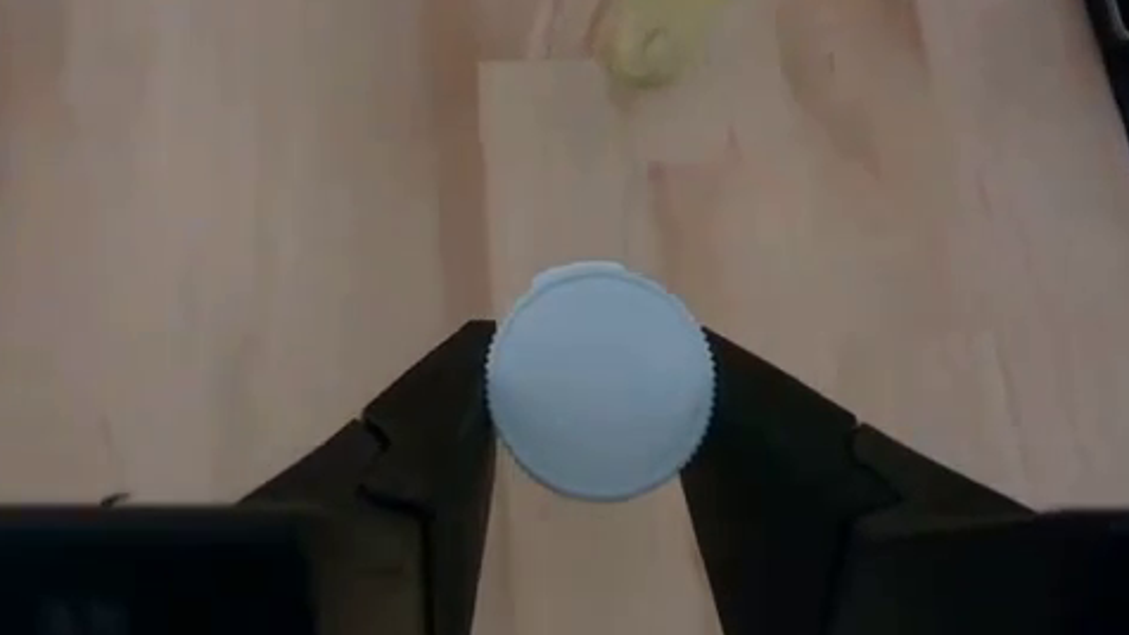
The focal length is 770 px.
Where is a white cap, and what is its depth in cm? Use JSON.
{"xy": [601, 366], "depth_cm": 8.6}
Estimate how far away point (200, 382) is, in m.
0.193
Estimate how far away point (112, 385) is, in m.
0.191
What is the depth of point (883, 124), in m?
0.227
